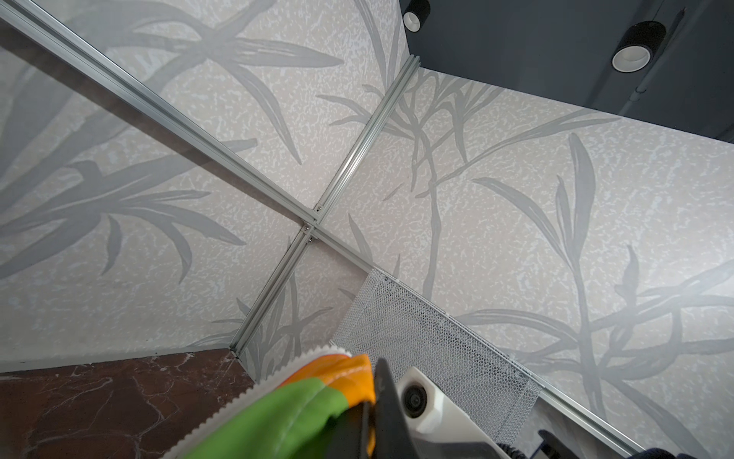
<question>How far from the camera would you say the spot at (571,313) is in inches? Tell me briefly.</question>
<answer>In this image, the depth of the spot at (571,313) is roughly 20.2 inches.</answer>
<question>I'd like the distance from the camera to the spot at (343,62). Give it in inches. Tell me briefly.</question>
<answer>Along the camera's viewing axis, the spot at (343,62) is 24.0 inches out.</answer>
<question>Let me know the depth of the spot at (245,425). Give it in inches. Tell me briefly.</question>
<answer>The camera is separated from the spot at (245,425) by 2.6 inches.</answer>
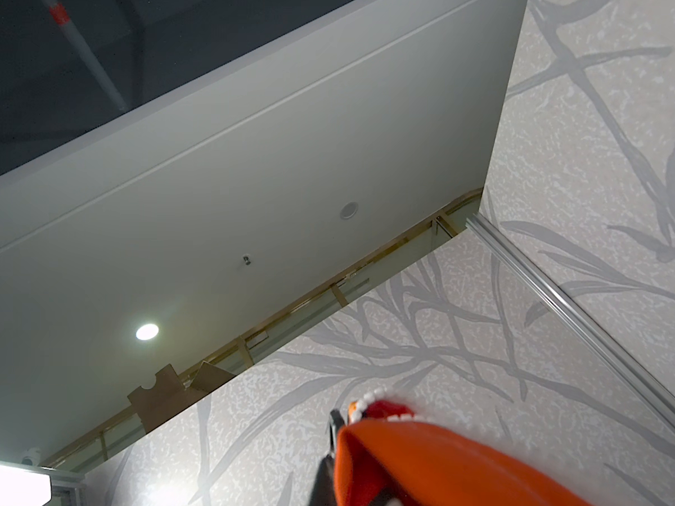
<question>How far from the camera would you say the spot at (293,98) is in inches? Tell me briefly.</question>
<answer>In this image, the depth of the spot at (293,98) is roughly 68.5 inches.</answer>
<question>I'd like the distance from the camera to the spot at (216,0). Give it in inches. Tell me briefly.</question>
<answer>Along the camera's viewing axis, the spot at (216,0) is 79.5 inches out.</answer>
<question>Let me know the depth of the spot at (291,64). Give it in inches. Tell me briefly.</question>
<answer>The camera is separated from the spot at (291,64) by 64.6 inches.</answer>
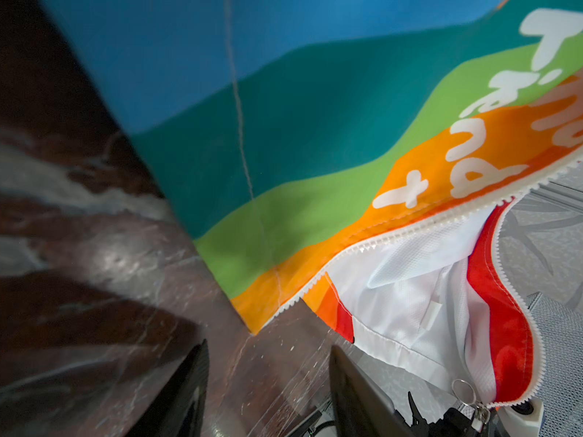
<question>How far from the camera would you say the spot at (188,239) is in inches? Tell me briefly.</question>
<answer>In this image, the depth of the spot at (188,239) is roughly 2.6 inches.</answer>
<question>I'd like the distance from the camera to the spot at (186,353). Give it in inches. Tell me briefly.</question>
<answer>Along the camera's viewing axis, the spot at (186,353) is 3.6 inches out.</answer>
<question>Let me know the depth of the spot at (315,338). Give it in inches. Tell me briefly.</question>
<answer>The camera is separated from the spot at (315,338) by 8.9 inches.</answer>
